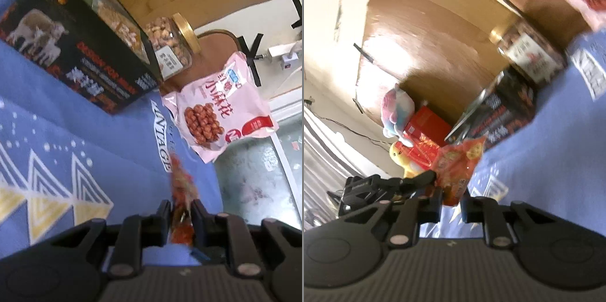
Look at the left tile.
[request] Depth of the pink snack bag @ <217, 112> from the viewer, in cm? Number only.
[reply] 48.4
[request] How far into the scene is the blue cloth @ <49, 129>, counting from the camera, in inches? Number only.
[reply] 7.1
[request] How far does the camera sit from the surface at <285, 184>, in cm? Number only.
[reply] 58.4
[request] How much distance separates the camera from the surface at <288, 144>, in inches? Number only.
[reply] 24.2
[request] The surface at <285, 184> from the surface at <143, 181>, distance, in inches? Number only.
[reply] 20.8
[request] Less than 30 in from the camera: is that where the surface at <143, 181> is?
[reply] Yes
